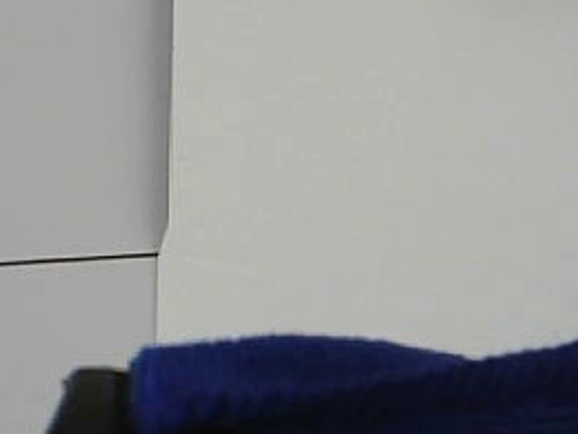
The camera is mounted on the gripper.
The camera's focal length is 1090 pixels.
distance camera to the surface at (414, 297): 86.3 centimeters.
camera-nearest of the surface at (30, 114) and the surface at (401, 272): The surface at (401, 272).
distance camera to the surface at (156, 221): 118.7 centimeters.
